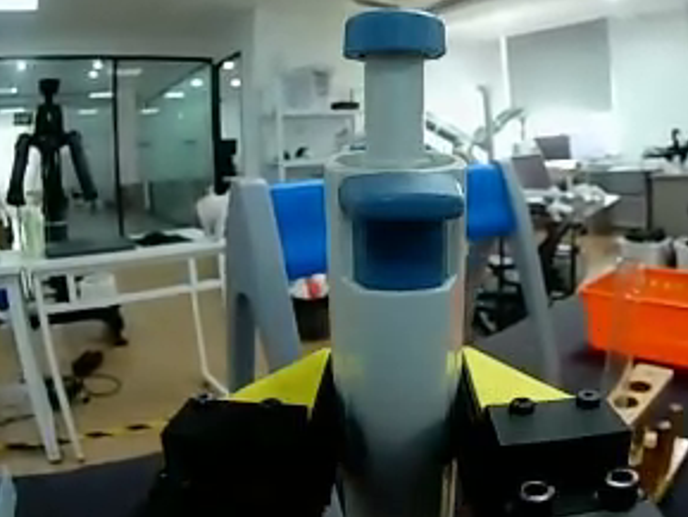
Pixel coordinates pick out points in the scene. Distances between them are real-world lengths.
The vector from point column 1, row 75 to point column 446, row 351 has a length of 20 ft.
Taking depth into account, point column 134, row 453 and point column 672, row 189 are 13 ft apart.
The camera sees point column 672, row 189 at a depth of 11 ft.
The estimated depth of point column 24, row 125 from the camera is 15 ft.
Point column 151, row 153 has a depth from the camera of 18 ft.
